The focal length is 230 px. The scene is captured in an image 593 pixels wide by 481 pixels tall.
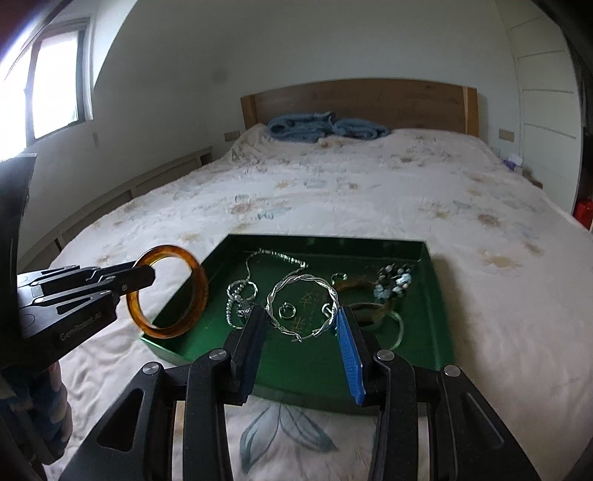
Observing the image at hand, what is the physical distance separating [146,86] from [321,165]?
154.1 centimetres

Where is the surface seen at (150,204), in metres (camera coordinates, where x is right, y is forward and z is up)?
(-0.607, 0.756, 0.194)

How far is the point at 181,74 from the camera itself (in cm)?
130.7

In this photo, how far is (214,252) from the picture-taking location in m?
0.318

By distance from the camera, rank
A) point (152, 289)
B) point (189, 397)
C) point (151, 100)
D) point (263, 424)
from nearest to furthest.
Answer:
point (189, 397)
point (263, 424)
point (152, 289)
point (151, 100)

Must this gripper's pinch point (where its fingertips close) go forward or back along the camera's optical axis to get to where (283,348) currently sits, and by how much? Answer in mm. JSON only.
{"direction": "forward", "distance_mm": 79}

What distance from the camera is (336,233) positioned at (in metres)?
0.377

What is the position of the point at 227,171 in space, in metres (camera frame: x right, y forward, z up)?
(-0.380, 1.072, 0.415)

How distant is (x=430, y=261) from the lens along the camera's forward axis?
246mm

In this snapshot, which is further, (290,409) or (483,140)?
(483,140)

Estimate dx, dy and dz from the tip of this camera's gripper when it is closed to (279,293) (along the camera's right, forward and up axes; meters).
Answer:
(-0.028, 0.146, -0.014)

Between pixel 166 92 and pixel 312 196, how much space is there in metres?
1.742

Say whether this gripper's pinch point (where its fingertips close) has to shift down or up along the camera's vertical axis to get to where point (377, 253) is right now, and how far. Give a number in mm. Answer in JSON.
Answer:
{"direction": "up", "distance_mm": 35}

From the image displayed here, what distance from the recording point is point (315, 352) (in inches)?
7.89

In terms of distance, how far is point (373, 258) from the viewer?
30.6 centimetres

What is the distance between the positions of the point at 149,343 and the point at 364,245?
0.288 m

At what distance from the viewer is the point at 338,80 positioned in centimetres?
129.6

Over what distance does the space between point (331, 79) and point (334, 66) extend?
0.390 ft

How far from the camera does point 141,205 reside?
0.741 metres

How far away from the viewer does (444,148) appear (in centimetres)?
94.7

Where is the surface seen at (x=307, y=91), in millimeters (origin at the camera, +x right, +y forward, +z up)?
(39, 1400, 1205)

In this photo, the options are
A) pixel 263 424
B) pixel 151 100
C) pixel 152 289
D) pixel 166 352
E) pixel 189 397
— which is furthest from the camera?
pixel 151 100

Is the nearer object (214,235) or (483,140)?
(214,235)

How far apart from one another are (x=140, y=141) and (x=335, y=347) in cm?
177.6

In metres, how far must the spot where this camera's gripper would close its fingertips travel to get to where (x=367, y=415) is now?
0.104

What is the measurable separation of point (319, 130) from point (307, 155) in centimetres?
28.0
